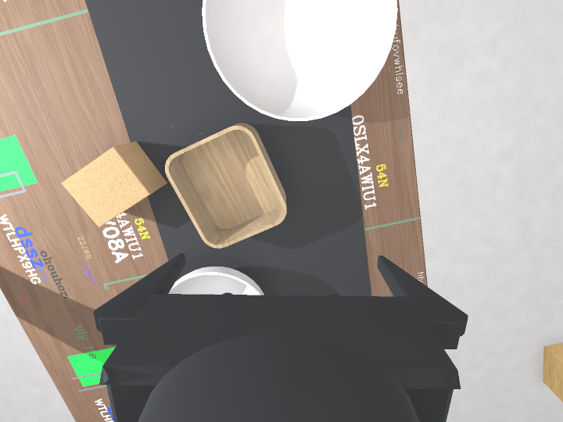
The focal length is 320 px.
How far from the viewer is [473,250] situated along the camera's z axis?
1255 mm

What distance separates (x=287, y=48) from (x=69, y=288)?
44.7 centimetres

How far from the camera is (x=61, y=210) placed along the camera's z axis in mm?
434

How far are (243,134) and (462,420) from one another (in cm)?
180.7

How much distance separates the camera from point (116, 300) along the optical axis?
0.379 ft

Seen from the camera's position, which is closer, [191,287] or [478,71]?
[191,287]

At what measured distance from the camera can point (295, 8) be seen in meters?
0.36

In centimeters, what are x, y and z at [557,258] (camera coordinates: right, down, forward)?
(108.6, 18.6, 126.7)

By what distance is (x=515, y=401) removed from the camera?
4.891 ft

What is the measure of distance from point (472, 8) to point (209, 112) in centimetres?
104.5

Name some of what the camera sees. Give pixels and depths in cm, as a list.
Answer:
- bin [227,186]: 42.1 cm
- bowl [299,51]: 37.2 cm
- box [114,182]: 36.2 cm

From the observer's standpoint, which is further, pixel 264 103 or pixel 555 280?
pixel 555 280

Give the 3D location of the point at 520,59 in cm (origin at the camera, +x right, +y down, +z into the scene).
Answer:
(77.5, -49.1, 104.7)

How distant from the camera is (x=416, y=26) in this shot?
101.7cm

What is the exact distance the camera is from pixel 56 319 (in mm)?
487

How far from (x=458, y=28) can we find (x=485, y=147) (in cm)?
40.3

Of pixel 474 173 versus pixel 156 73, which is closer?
pixel 156 73

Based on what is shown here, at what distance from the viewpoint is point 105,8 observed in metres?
0.36
